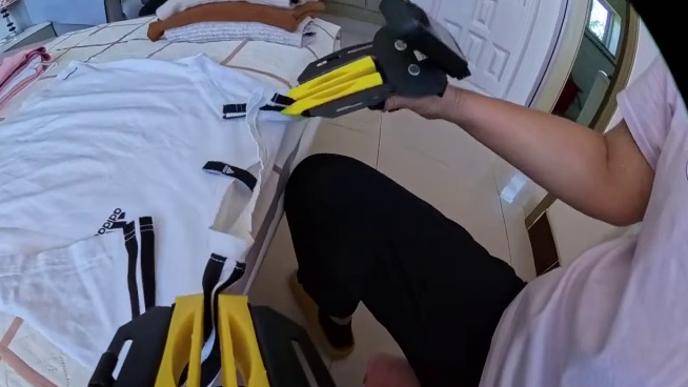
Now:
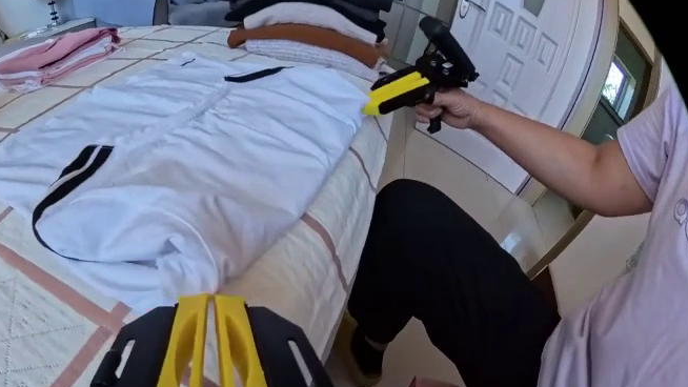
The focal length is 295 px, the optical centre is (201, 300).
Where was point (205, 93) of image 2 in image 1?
[106, 106]
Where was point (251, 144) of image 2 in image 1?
[127, 160]
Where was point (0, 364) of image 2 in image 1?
out of view
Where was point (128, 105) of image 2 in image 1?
[40, 136]
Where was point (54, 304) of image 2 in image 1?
out of view
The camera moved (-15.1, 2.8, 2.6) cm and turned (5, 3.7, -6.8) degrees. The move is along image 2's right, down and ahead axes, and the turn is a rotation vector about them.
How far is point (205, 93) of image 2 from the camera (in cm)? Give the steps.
Match in image 1: (106, 106)
Lens distortion: too large to triangulate
Estimated depth ≈ 39.5 cm
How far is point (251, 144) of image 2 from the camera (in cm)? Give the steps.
Match in image 1: (127, 160)
Lens distortion: too large to triangulate
Estimated depth ≈ 31.3 cm
